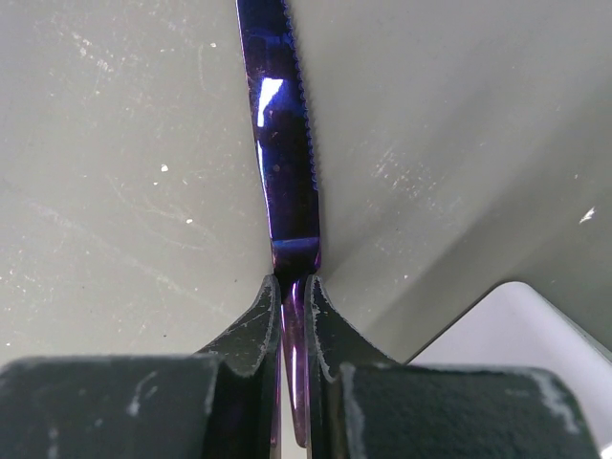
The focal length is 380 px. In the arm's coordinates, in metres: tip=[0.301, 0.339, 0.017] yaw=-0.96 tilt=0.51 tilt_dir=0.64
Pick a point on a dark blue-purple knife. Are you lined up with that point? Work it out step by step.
Dark blue-purple knife: at (279, 117)
Spot straight below the gripper: (296, 280)
Gap right in the image ≈ -0.005 m
Gap up in the image ≈ 0.063 m
Image right, in the arm's axes = (cos(yaw), sin(yaw)) = (cos(-0.96), sin(-0.96)) = (0.574, -0.819)
Image up, in the arm's axes = (-sin(yaw), cos(yaw)) = (0.819, 0.574)
Move = gap right · image right + gap up · image up = -0.005 · (0.574, -0.819) + 0.063 · (0.819, 0.574) = (0.049, 0.040) m
New position = tip + move = (0.301, 0.339) + (0.049, 0.040) = (0.350, 0.379) m
Distance to move = √(0.049² + 0.040²) = 0.063 m
Lined up (within 0.02 m)? 0.063 ≥ 0.02, so no
